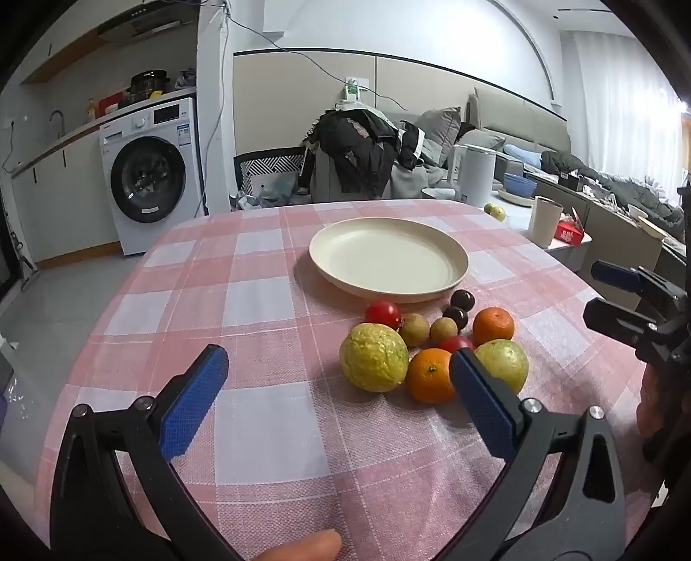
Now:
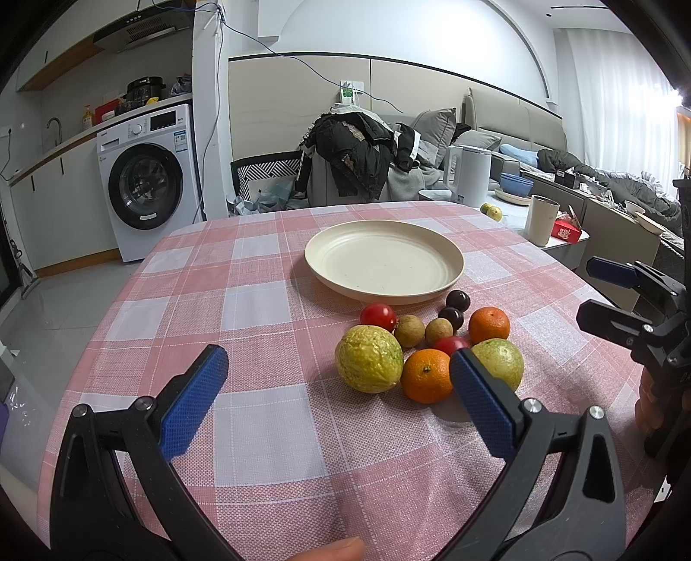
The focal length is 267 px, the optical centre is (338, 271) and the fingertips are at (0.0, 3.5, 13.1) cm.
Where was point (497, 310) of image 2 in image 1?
[502, 310]
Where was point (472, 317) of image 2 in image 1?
[477, 317]
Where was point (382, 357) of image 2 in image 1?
[388, 356]
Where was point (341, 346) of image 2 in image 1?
[347, 344]
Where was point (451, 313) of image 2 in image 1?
[455, 312]
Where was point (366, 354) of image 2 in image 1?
[371, 353]
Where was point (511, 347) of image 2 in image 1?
[516, 348]
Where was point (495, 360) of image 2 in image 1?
[501, 360]
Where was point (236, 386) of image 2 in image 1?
[239, 383]
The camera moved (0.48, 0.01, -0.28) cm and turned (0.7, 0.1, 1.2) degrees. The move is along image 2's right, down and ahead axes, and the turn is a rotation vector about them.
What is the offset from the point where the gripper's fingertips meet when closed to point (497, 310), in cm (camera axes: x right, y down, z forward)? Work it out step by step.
In image 1: (502, 310)
Lens distortion: too large to triangulate
Depth: about 24.7 cm
Right of the camera: about 17.1 cm
Down from the camera: about 4.2 cm
From the fingertips = (right, down, depth) - fingertips = (17.1, 4.2, 24.7) - (0.0, 3.5, 13.1) = (17.1, 0.7, 11.6) cm
Is that point where the fingertips would close? no
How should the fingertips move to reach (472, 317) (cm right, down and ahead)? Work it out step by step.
In image 1: (477, 317)
Lens distortion: too large to triangulate
Depth: about 25.5 cm
Right of the camera: about 14.3 cm
Down from the camera: about 5.0 cm
From the fingertips = (right, down, depth) - fingertips = (14.3, 5.0, 25.5) - (0.0, 3.5, 13.1) = (14.3, 1.5, 12.4) cm
Is that point where the fingertips would close? no
